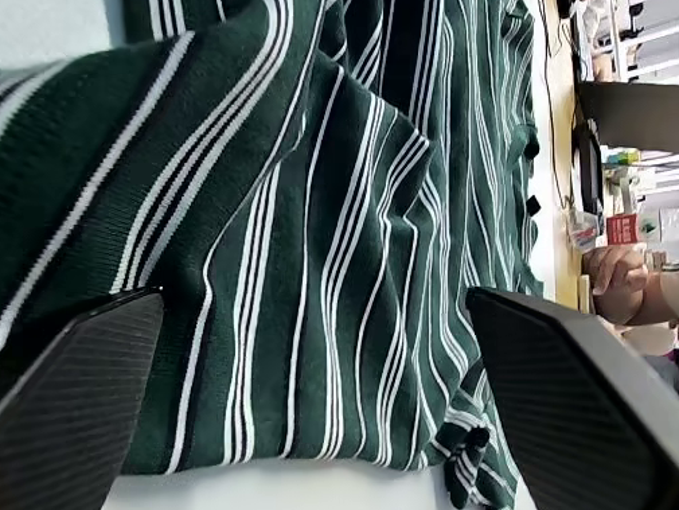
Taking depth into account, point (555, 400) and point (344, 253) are 9.6cm apart.
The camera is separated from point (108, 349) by 7.1cm.
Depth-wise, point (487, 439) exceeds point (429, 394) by 3.4cm.
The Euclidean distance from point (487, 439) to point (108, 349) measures 23.6cm.
